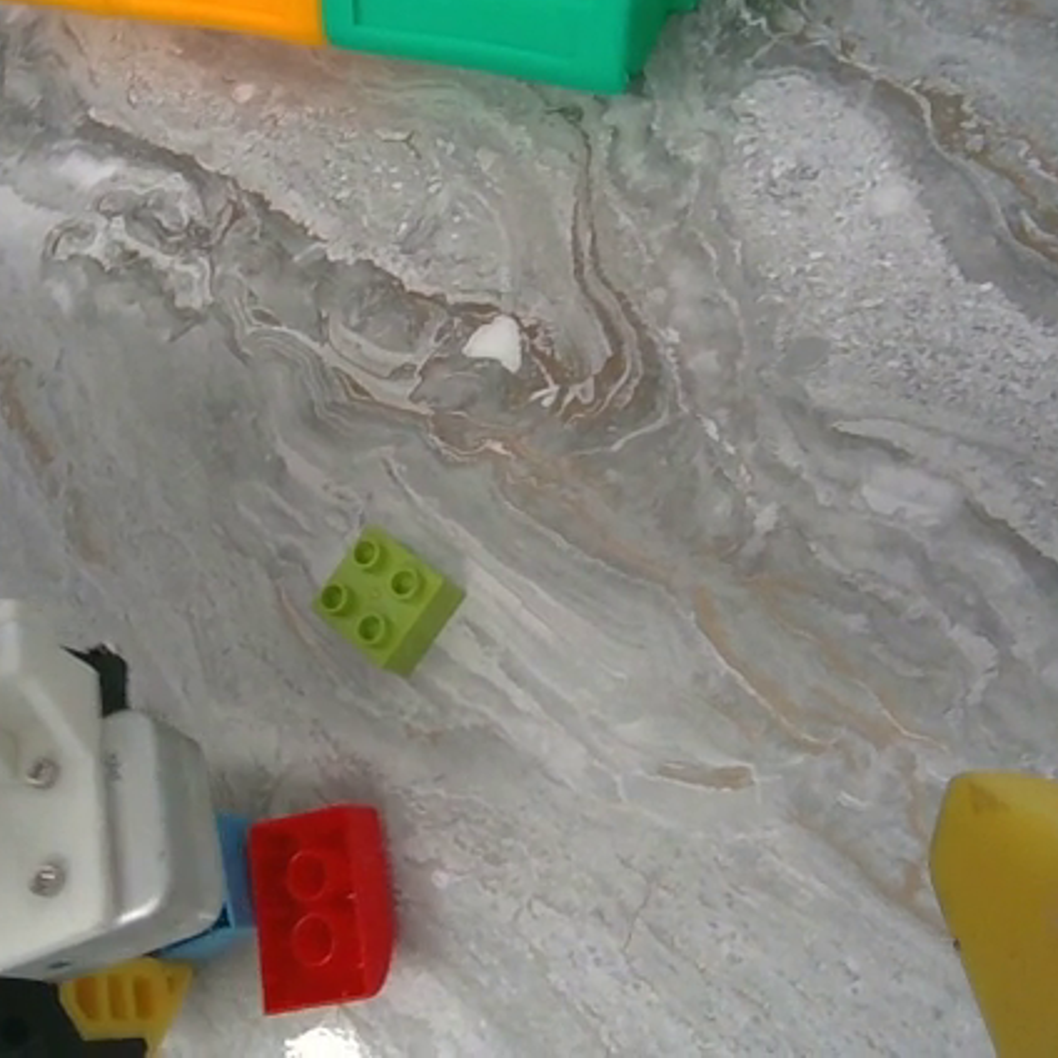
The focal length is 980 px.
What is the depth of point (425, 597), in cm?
28.1
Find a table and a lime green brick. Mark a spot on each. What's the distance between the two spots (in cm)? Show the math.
Table: pixel (842, 360), depth ~ 28.0 cm
Lime green brick: pixel (390, 600), depth ~ 28.4 cm
Gap in the image plane ~ 14.8 cm
Depth gap = 28.4 - 28.0 = 0.4 cm
Straight-line distance = sqrt(gap in the image plane**2 + depth gap**2) = sqrt(14.8**2 + 0.4**2) = 14.8 cm
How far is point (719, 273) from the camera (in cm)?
30.3
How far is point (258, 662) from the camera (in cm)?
31.6
